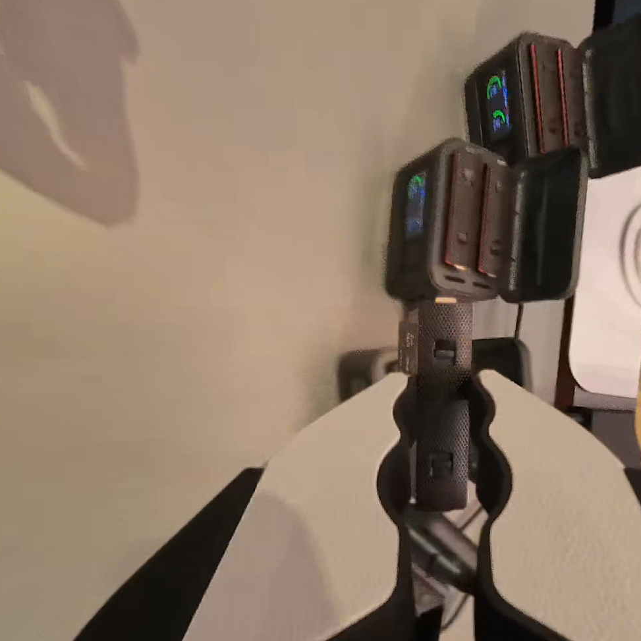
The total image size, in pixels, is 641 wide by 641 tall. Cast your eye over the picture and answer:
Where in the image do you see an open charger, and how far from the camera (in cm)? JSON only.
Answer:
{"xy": [448, 220], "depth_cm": 26.9}

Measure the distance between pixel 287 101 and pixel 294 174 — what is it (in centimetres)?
3.5

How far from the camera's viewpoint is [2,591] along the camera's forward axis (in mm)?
238

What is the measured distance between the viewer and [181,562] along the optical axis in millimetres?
79

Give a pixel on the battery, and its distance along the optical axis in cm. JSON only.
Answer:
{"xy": [439, 398], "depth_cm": 13.4}

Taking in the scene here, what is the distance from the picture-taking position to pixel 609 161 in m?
0.301

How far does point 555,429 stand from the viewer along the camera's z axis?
9.5 centimetres

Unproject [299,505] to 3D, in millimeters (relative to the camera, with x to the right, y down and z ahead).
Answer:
(-3, 31, 86)

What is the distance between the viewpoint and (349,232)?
305mm

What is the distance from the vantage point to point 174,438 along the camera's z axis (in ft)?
0.872

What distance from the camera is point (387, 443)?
9.8cm

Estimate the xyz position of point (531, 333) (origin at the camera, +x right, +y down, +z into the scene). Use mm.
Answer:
(146, 10, 345)

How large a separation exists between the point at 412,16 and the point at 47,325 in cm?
25.0

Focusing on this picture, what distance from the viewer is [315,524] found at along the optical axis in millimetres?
81
